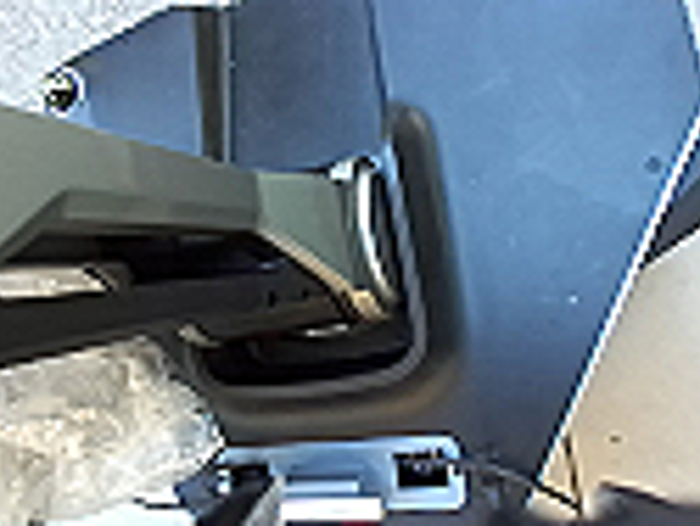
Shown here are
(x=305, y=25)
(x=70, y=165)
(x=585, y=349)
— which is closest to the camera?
(x=70, y=165)

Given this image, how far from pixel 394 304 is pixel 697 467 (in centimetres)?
49.9

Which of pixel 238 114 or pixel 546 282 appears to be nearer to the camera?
pixel 546 282

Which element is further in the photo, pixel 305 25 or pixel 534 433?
pixel 305 25

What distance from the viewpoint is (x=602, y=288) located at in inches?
13.47

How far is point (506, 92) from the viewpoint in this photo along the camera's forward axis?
39.4cm

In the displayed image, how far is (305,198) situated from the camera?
1.021 feet

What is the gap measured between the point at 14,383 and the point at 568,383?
32.5cm

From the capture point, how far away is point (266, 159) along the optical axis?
50.9 centimetres

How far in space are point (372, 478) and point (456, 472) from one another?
7.0 cm

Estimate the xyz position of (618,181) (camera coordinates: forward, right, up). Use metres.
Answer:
(0.353, 0.191, 0.058)

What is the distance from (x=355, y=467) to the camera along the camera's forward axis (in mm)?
400

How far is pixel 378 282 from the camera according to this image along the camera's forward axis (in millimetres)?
348

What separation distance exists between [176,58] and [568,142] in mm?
399

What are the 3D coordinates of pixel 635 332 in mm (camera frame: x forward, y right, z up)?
(617, 356, -87)

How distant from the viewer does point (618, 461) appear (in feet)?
2.05

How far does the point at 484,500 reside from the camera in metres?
0.35

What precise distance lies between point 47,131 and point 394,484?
1.077 feet

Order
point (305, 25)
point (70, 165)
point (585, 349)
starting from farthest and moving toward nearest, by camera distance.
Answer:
point (305, 25) → point (585, 349) → point (70, 165)

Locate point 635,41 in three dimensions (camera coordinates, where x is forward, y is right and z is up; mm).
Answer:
(356, 205, 159)

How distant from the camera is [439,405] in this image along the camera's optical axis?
383mm

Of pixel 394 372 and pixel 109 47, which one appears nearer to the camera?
pixel 394 372

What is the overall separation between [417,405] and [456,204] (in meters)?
0.16
